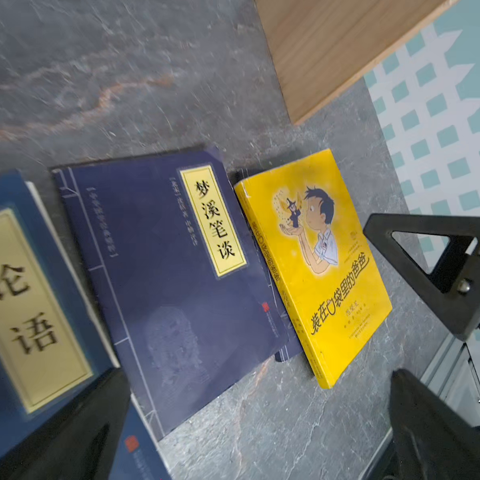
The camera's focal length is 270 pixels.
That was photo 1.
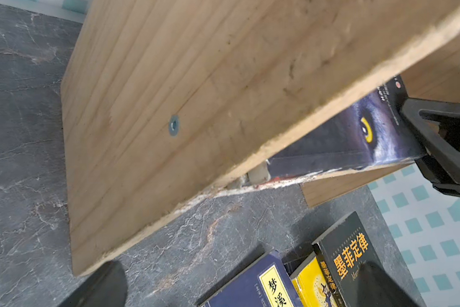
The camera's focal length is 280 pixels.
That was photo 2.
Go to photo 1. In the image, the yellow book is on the right.
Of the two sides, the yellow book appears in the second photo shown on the right.
